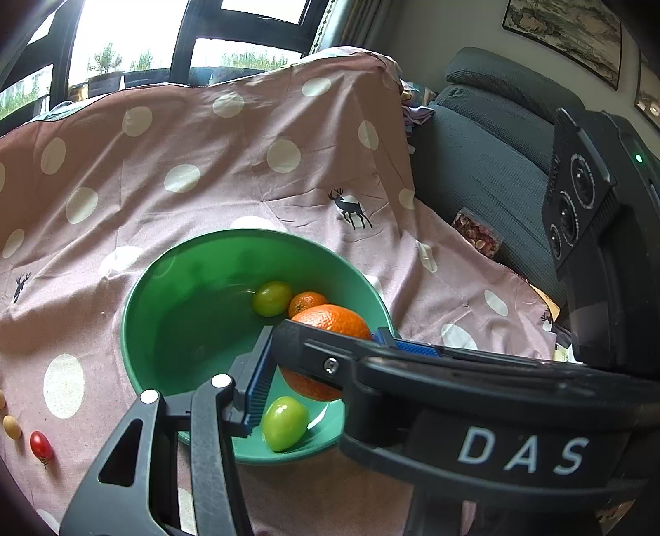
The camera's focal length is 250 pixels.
Looking through the camera, the spot at column 407, row 162 is about 22 in away.
The image puts the spot at column 384, row 269 at a depth of 15 in.
The spot at column 407, row 162 lies at a distance from the spot at column 274, row 200 of about 13 in.
The spot at column 241, row 336 has a depth from the camera of 9 in.
The estimated depth of the spot at column 365, row 66 from the camera is 18 in.
From where the picture was taken, the spot at column 274, row 200 is about 17 in away.
